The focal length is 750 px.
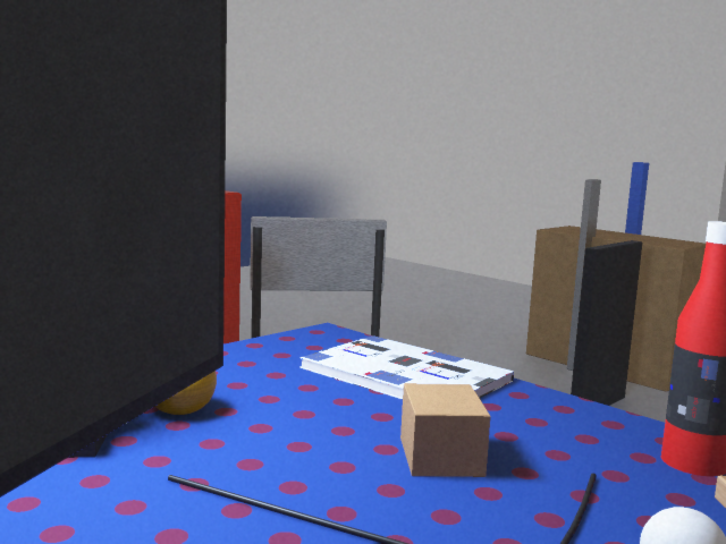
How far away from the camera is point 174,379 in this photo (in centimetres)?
46.7

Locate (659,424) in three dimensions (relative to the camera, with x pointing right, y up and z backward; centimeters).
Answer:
(32.2, -16.6, -81.1)

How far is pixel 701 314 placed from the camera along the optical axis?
673mm

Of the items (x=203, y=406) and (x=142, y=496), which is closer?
(x=142, y=496)

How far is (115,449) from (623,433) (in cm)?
51.0

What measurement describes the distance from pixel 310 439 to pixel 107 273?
0.387 m

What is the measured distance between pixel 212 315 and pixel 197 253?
5.0 centimetres

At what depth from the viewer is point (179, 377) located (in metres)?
0.473

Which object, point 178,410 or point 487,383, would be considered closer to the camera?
point 178,410

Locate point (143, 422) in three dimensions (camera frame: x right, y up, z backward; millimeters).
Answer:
(-222, -152, -755)

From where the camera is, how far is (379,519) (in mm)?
585

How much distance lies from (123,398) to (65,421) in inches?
1.87

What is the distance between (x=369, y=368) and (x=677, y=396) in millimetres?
360

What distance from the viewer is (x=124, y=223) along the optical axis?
40.1cm

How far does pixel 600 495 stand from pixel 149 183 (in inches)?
18.17

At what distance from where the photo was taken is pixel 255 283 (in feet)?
7.515

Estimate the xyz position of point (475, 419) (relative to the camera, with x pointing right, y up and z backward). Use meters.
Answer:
(0.099, -0.130, -0.655)

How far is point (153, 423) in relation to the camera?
0.753 m

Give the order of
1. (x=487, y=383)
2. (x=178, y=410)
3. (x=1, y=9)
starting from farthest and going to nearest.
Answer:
(x=487, y=383), (x=178, y=410), (x=1, y=9)

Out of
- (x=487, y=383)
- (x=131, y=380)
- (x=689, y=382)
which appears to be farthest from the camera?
(x=487, y=383)

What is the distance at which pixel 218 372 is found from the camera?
36.14 inches

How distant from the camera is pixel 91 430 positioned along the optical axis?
15.41 inches

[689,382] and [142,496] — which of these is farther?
[689,382]
